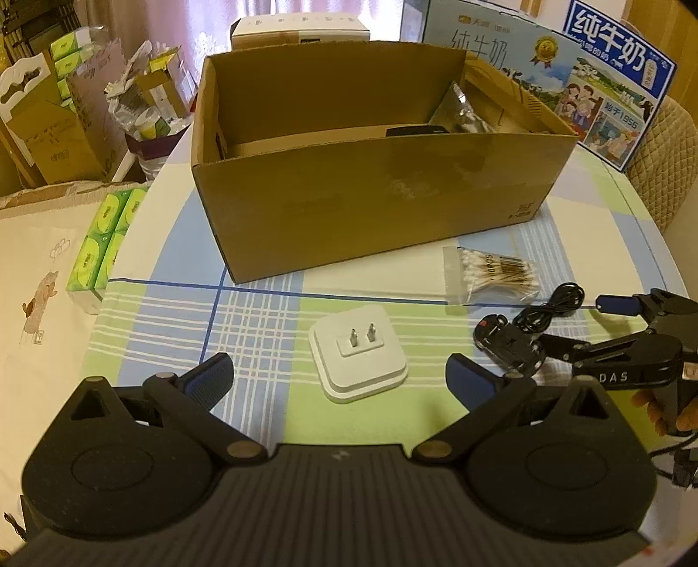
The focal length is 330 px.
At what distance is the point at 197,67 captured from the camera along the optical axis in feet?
3.724

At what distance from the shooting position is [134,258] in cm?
28.3

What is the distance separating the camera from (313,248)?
0.262 m

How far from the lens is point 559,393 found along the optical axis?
0.250 feet

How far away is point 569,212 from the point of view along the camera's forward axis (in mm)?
363

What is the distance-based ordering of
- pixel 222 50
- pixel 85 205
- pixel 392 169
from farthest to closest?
pixel 222 50, pixel 85 205, pixel 392 169

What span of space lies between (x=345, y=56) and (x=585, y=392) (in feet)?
1.276

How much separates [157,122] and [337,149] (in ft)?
2.851

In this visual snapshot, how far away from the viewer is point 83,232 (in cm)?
65.1

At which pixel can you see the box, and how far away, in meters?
(371, 182), 0.217 meters

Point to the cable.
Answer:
(550, 309)

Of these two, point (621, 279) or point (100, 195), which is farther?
point (100, 195)

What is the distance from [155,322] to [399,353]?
0.205 m

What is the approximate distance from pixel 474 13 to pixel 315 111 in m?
0.265

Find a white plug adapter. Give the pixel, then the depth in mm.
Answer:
(359,358), 219 mm

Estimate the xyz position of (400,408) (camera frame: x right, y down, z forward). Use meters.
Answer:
(0.043, 0.096, 0.225)

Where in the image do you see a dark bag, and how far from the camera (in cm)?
[463, 108], 33.4 cm

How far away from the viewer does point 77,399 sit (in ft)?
0.211

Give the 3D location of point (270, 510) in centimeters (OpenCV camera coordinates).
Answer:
(-1.2, 3.9, 4.3)

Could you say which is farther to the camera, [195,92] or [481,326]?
[195,92]

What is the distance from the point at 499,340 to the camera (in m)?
0.244
